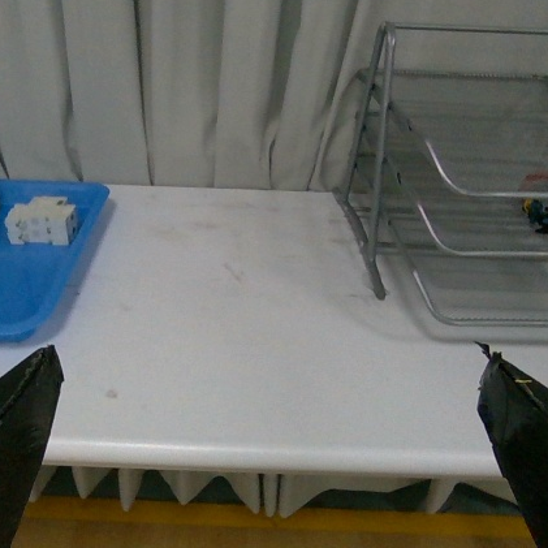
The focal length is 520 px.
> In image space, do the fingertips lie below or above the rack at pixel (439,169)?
below
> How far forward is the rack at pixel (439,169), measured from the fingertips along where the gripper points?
~33.1 centimetres
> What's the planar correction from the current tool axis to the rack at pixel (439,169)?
right: 17.9 centimetres, then down: 9.5 centimetres
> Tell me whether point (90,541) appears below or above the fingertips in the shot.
below
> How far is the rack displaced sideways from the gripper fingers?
right: 17.9 centimetres
